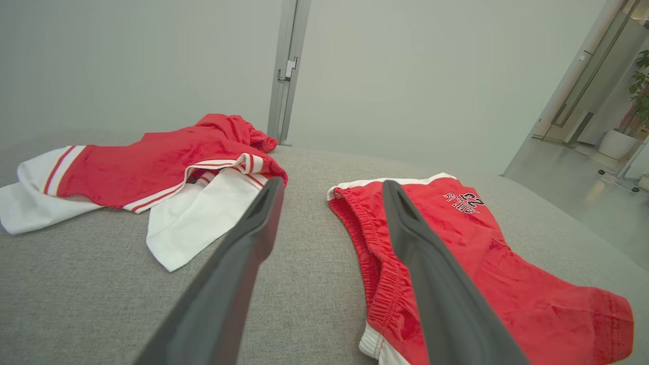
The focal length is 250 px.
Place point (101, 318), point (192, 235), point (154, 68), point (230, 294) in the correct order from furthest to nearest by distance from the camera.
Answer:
point (154, 68), point (192, 235), point (101, 318), point (230, 294)

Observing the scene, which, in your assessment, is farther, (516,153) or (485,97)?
(516,153)

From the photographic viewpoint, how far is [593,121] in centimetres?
316.7

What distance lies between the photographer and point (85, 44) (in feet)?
1.79

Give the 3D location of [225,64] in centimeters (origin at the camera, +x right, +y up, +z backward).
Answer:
(-25.6, 28.5, -63.4)

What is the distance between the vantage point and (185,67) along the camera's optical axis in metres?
0.62

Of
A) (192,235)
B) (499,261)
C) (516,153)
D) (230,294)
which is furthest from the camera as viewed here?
(516,153)

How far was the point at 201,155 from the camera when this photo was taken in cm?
29.4

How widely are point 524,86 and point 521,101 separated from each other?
0.05 meters

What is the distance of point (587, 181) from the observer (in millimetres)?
2405

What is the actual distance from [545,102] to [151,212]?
120.1 centimetres

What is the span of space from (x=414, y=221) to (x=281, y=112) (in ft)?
2.29

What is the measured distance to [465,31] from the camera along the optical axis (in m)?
0.70

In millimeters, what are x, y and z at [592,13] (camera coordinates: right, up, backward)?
(864, 518, -726)

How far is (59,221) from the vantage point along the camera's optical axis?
20.7 centimetres

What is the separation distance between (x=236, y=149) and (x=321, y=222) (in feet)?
0.43

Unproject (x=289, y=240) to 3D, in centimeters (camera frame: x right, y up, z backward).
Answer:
(-3.6, -6.9, -25.7)

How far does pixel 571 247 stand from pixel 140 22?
3.205 feet

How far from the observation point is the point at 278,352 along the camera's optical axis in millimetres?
176

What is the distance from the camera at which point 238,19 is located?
0.59 m

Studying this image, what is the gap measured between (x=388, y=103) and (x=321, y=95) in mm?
214

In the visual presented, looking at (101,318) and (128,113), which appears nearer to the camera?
(101,318)
